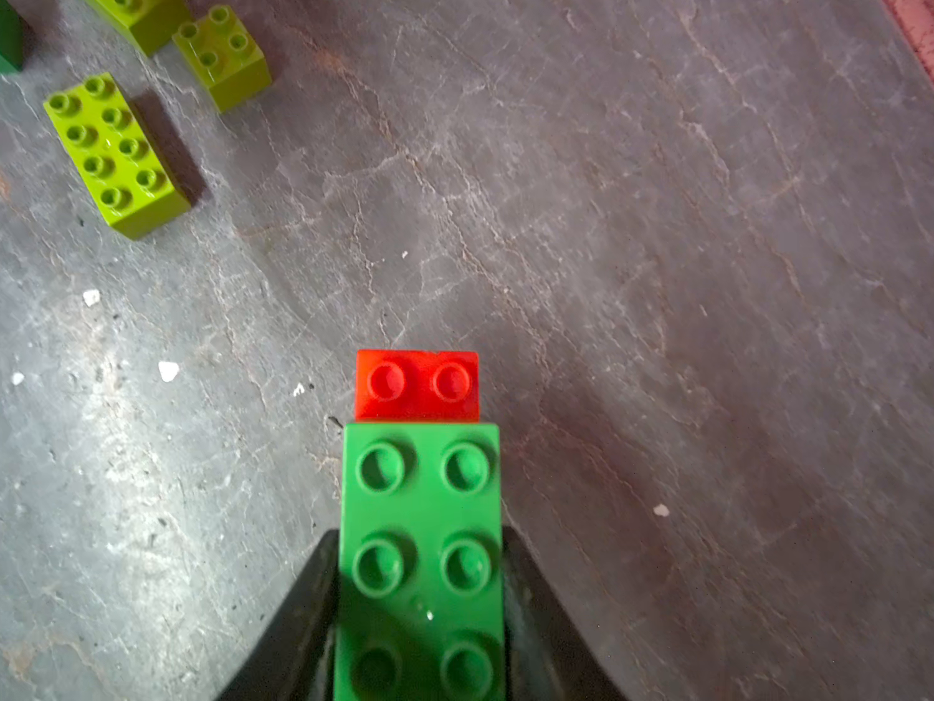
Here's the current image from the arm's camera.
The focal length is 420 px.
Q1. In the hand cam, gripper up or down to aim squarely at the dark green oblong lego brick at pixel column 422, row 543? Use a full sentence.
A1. To be aimed dead at the dark green oblong lego brick at pixel column 422, row 543, I should move in my camera view up.

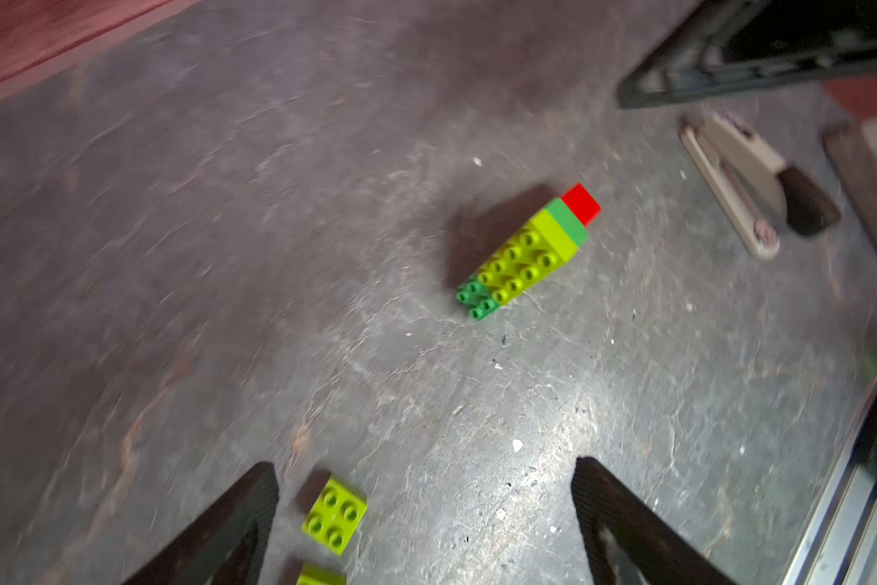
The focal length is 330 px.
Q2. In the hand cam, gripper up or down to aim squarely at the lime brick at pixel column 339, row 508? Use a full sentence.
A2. To be aimed dead at the lime brick at pixel column 339, row 508, I should move in my camera view down.

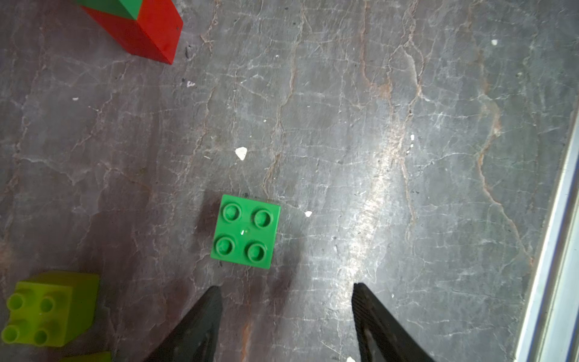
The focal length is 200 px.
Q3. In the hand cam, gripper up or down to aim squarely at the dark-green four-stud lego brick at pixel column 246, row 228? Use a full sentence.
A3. To be aimed dead at the dark-green four-stud lego brick at pixel column 246, row 228, I should move in my camera view up.

